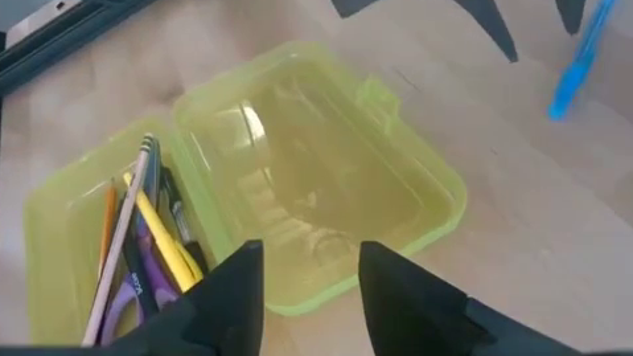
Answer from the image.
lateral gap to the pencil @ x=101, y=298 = Left by 133 mm.
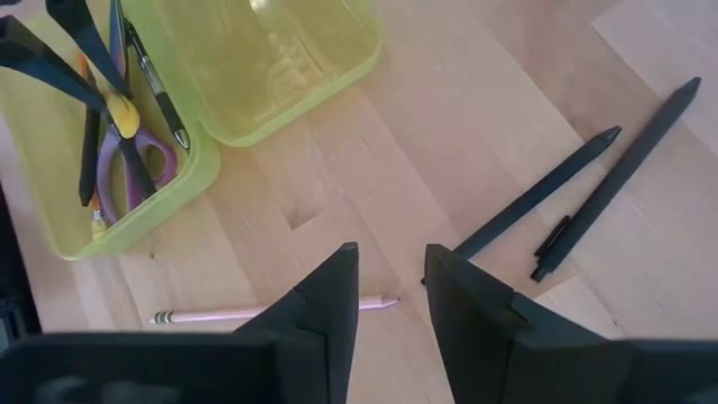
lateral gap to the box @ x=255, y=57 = Left by 92 mm.
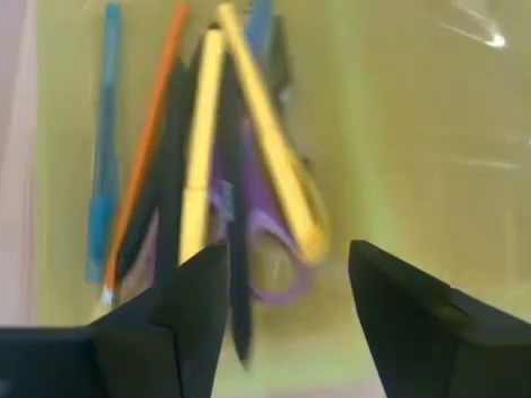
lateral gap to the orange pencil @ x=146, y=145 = Left by 60 mm.
